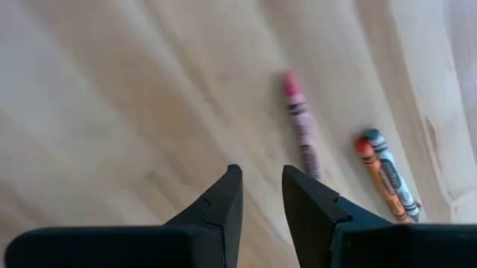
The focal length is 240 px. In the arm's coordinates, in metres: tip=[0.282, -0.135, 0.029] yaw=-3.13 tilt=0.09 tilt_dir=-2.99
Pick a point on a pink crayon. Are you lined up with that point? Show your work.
Pink crayon: at (299, 127)
Where the gripper would land: (255, 142)
Offset right in the image ≈ 0.027 m
Offset up in the image ≈ 0.009 m
Image right, in the arm's axes = (cos(yaw), sin(yaw)) = (cos(-3.13), sin(-3.13)) = (-1.000, -0.012)
Image up, in the arm's axes = (-sin(yaw), cos(yaw)) = (0.012, -1.000)
Move = offset right × image right + offset up × image up = 0.027 × (-1.000, -0.012) + 0.009 × (0.012, -1.000) = (-0.027, -0.009) m
Goal = tip + move = (0.282, -0.135) + (-0.027, -0.009) = (0.255, -0.144) m
Distance to move = √((-0.027)² + (-0.009)²) = 0.028 m
Lined up (within 0.02 m)? 0.028 ≥ 0.02, so no
